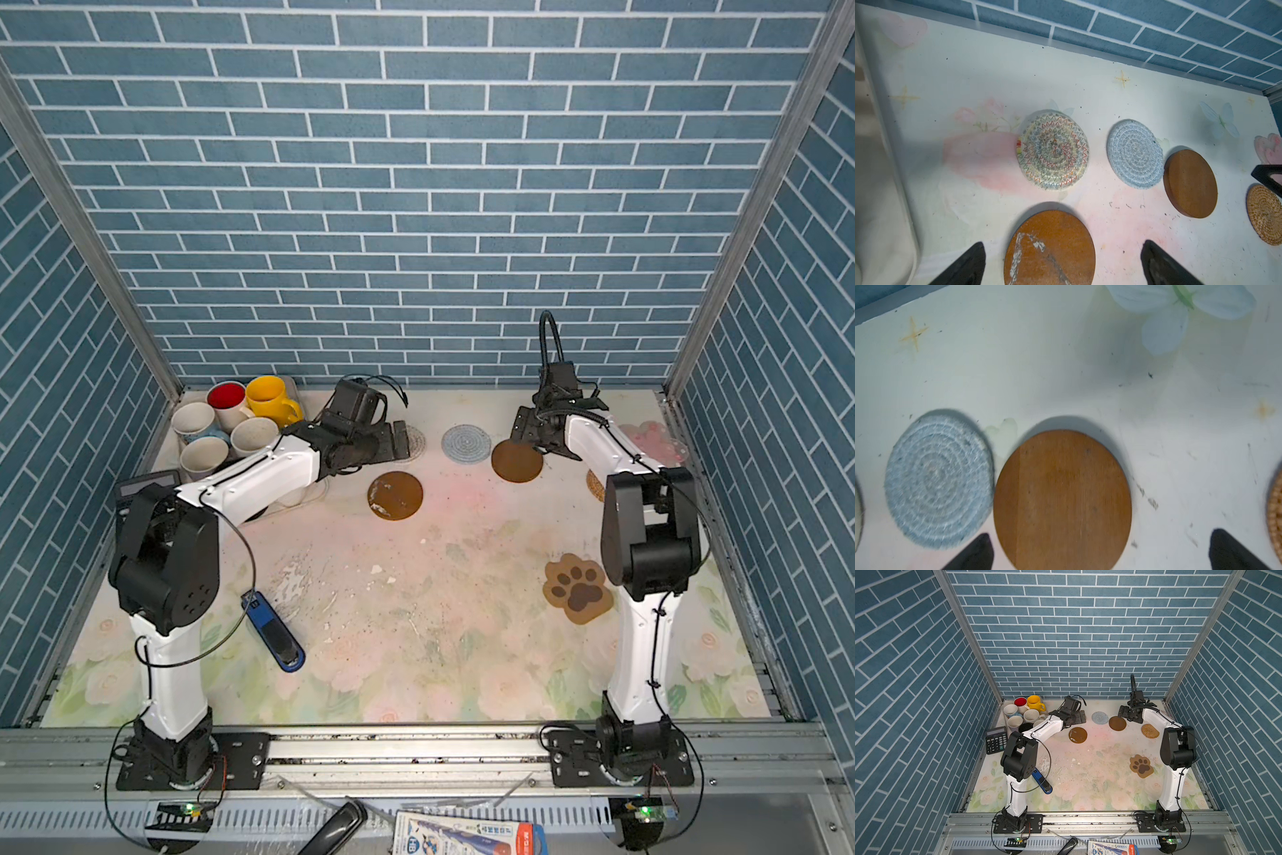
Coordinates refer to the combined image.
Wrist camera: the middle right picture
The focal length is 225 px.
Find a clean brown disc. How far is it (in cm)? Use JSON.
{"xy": [1062, 509], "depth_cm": 17.5}
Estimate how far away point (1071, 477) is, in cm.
17.6
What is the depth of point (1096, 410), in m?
0.187
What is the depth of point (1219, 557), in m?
0.086
